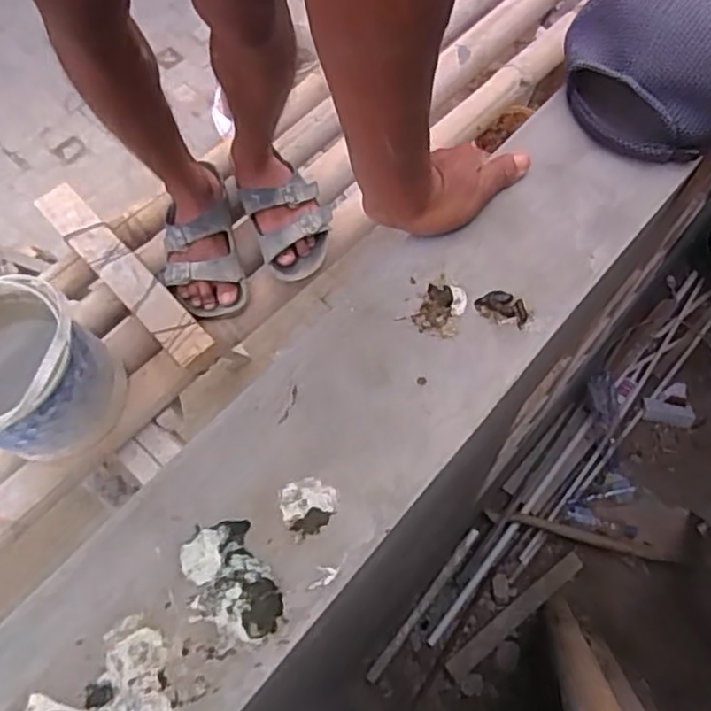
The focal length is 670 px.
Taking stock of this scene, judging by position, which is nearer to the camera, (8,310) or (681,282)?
(8,310)

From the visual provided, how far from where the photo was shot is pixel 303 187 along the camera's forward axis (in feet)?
3.32

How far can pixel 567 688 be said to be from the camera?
1022 millimetres

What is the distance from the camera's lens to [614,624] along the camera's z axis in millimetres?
1766

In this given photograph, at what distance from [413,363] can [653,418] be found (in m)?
1.75

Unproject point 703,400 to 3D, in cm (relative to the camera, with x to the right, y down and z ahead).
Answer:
(106.6, 13.8, 194.9)

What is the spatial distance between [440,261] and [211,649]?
10.88 inches

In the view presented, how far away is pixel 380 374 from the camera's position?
453mm

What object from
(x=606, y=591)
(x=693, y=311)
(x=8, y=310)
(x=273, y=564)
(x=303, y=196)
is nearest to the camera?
(x=273, y=564)

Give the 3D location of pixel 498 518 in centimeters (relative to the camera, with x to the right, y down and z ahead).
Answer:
(41.2, 45.5, 192.1)

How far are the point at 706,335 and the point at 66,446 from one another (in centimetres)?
181.6

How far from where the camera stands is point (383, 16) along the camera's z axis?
1.083ft

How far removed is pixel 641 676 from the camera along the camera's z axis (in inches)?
66.48

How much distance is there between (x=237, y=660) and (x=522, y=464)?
1.67m

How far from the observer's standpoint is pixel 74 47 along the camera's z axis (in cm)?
72.8

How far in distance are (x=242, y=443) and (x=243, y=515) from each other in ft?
0.14

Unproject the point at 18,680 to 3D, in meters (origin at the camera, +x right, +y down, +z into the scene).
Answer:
(-0.175, 0.170, 0.409)

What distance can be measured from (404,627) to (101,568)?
159.1cm

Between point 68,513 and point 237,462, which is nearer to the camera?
point 237,462

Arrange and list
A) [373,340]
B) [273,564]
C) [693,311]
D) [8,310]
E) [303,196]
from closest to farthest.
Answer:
1. [273,564]
2. [373,340]
3. [8,310]
4. [303,196]
5. [693,311]

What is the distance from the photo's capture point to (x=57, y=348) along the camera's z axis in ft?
2.52

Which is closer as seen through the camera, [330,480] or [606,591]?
[330,480]

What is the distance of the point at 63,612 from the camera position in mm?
421
